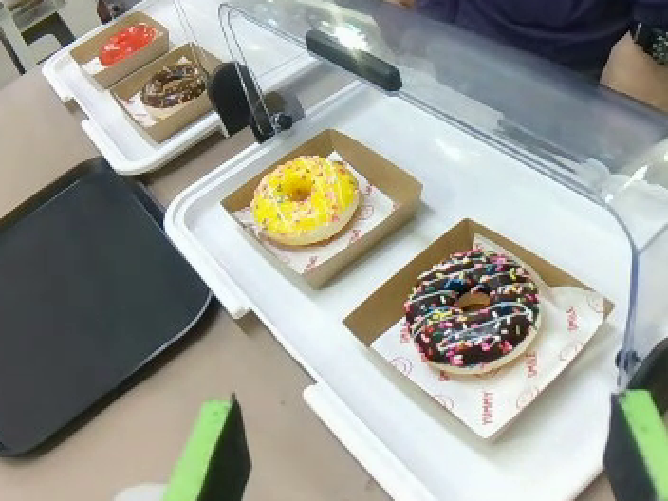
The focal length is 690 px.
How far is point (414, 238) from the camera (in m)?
0.557
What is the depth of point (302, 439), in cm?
47.2
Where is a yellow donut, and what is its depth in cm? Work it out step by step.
Pixel: (304, 204)
Endpoints: (253, 201), (357, 201)
Span in the image = 357 - 253 = 104 px
Real span ≈ 8.9 cm
Distance from the camera = focal length × real span / span in the image = 690 × 8.9 / 104 = 59.0 cm
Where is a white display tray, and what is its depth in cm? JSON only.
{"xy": [481, 498], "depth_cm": 39.1}
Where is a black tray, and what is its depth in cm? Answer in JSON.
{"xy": [71, 296], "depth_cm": 62.2}
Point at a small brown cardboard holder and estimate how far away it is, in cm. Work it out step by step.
Pixel: (315, 264)
Endpoints: (264, 250), (382, 158)
Span in the image = √((382 - 264)² + (250 - 158)²) = 150 px
Real span ≈ 12.8 cm
Distance from the camera = focal length × real span / span in the image = 690 × 12.8 / 150 = 58.9 cm
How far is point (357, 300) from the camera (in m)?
0.526
